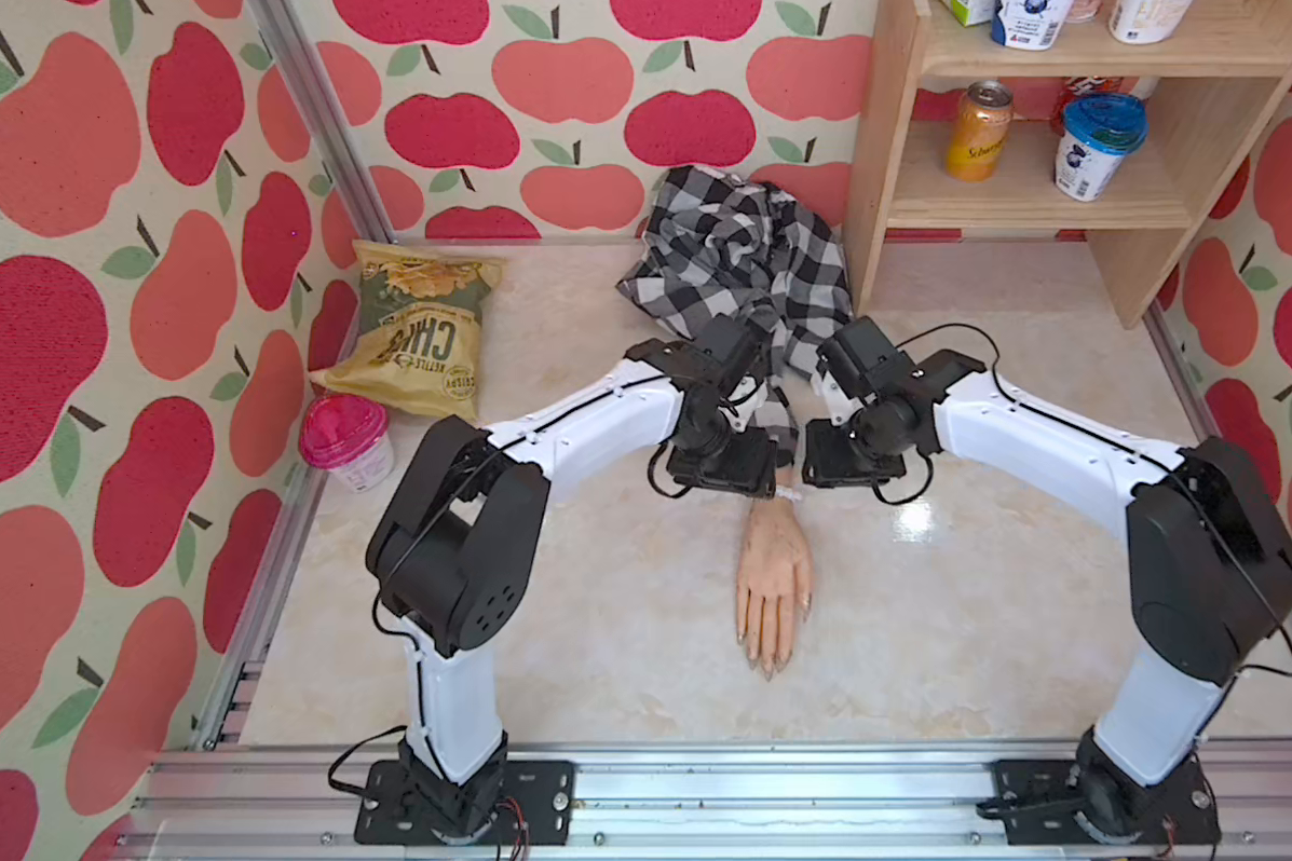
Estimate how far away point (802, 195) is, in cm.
117.9
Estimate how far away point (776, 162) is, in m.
1.163
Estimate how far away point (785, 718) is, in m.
0.808
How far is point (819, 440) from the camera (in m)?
0.814
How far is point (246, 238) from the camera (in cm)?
91.4
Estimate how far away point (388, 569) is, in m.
0.515
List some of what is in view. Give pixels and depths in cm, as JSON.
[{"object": "wooden two-tier shelf", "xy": [1238, 35], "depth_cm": 82.9}, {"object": "red white item behind cup", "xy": [1141, 86], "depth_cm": 106.5}, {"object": "orange soda can", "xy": [981, 117], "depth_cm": 93.2}, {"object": "aluminium base rail", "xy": [677, 827], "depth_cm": 75.2}, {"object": "yellow green chips bag", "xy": [419, 312], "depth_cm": 104.1}]
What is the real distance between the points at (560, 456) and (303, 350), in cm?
68.3
